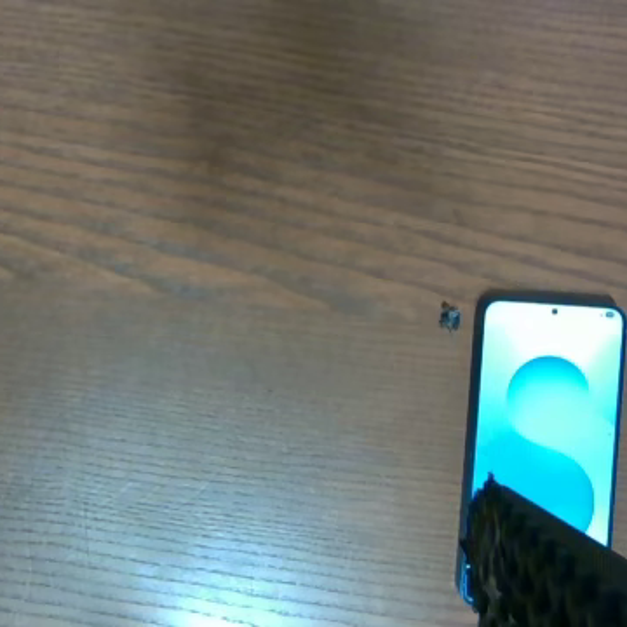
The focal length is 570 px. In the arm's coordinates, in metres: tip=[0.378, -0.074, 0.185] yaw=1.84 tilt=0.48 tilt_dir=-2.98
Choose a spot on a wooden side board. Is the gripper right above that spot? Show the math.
Wooden side board: pixel (213, 446)
Going straight down, the gripper lands at: (206, 389)
Offset right in the image: about 0.003 m
Offset up in the image: about -0.029 m
Image right, in the arm's axes = (cos(yaw), sin(yaw)) = (cos(1.84), sin(1.84)) = (-0.266, 0.964)
Image up, in the arm's axes = (-sin(yaw), cos(yaw)) = (-0.964, -0.266)
Move = offset right * image right + offset up * image up = 0.003 * (-0.266, 0.964) + (-0.029) * (-0.964, -0.266) = (0.027, 0.011) m
Goal = tip + move = (0.378, -0.074) + (0.027, 0.011) = (0.405, -0.063) m
Length of the move = sqrt(0.027^2 + 0.011^2) = 0.029 m
Lined up (within 0.02 m)? 0.029 >= 0.02, so no
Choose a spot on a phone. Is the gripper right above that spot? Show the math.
Phone: pixel (549, 333)
Going straight down, the gripper lands at: (206, 389)
Offset right in the image: about 0.171 m
Offset up in the image: about 0.031 m
Image right, in the arm's axes = (cos(yaw), sin(yaw)) = (cos(1.84), sin(1.84)) = (-0.266, 0.964)
Image up, in the arm's axes = (-sin(yaw), cos(yaw)) = (-0.964, -0.266)
Move = offset right * image right + offset up * image up = 0.171 * (-0.266, 0.964) + 0.031 * (-0.964, -0.266) = (-0.075, 0.157) m
Goal = tip + move = (0.378, -0.074) + (-0.075, 0.157) = (0.303, 0.083) m
Length of the move = sqrt((-0.075)^2 + 0.157^2) = 0.174 m
Lined up (within 0.02 m)? 0.174 >= 0.02, so no
